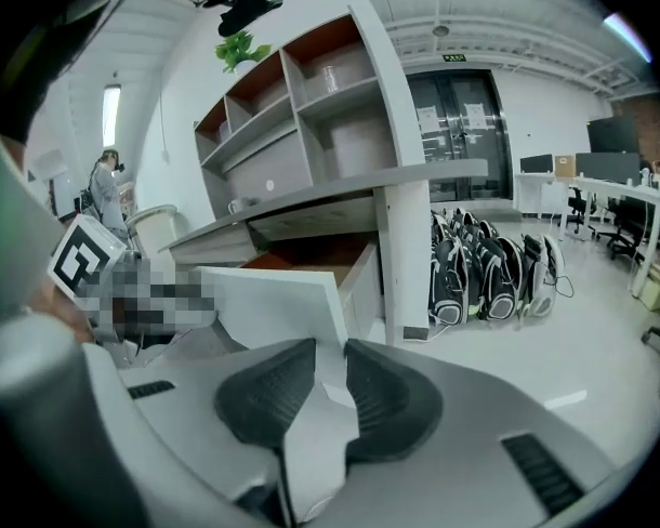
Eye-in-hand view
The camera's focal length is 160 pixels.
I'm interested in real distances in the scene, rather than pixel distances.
What's the spatial distance between the point at (367,356) and the point at (424,221)? Use a full sentence. Answer: The point at (367,356) and the point at (424,221) sit about 514 mm from each other.
Between the point at (255,136) and the point at (425,130), what's closest to the camera? Use a full sentence. Answer: Between the point at (255,136) and the point at (425,130), the one that comes first in depth is the point at (255,136).
Work out whether the point at (443,189) or the point at (265,215) is the more distant one. Use a full sentence. Answer: Comparing the point at (443,189) with the point at (265,215), the object at greater depth is the point at (443,189).
If I'm looking through this camera, how far away is the point at (461,286)? Use a full sentence. Answer: The point at (461,286) appears at a camera distance of 597 mm.
Any idea how far the point at (265,215) is from the point at (461,286)? Use a full sentence. Answer: The vector from the point at (265,215) to the point at (461,286) has a length of 781 mm.
is the point at (424,221) closer than 200 mm to the camera
Return a boolean. Answer: False
I need the actual distance from the point at (425,130) to the point at (443,189), not the on-screen one. Use a full sentence. Answer: The 3D distance between the point at (425,130) and the point at (443,189) comes to 1062 mm.
What's the distance to the point at (367,356) from the camera position? Use a full sentence. Answer: Along the camera's viewing axis, the point at (367,356) is 85 mm out.
